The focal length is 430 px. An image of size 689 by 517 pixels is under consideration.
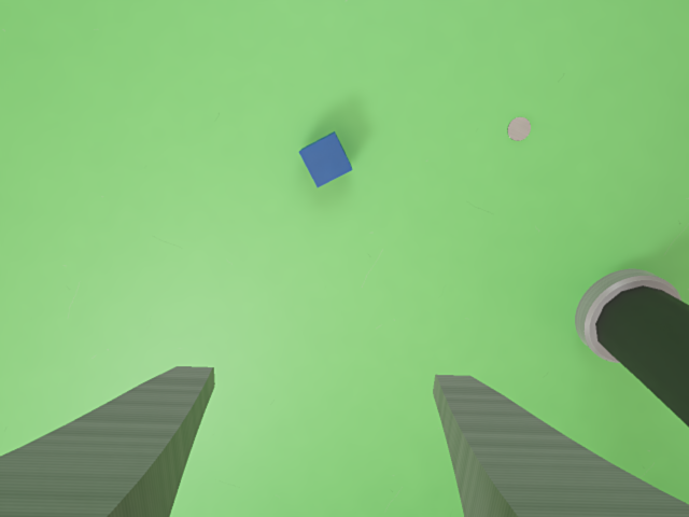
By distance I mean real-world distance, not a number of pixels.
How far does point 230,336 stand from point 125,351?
104 mm

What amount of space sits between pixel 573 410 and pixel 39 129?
562mm

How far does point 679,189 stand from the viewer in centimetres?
37.9

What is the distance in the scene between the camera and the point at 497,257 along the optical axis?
397 mm

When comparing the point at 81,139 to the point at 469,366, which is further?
the point at 469,366

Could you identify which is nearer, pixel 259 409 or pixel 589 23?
pixel 589 23

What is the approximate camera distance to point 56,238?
38.4 centimetres

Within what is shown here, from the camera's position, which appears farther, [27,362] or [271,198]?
[27,362]

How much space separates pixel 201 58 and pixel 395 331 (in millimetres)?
288

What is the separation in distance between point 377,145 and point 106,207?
0.239m

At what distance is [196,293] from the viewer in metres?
0.403

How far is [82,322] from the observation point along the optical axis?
0.411 m

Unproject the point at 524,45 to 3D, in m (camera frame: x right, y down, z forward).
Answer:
(0.141, -0.166, 0.340)

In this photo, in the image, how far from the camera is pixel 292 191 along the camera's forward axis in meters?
0.374

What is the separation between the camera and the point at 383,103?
1.154 ft

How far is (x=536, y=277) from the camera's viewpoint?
0.403 m

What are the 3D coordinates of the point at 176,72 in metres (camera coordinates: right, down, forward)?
(-0.132, -0.146, 0.342)
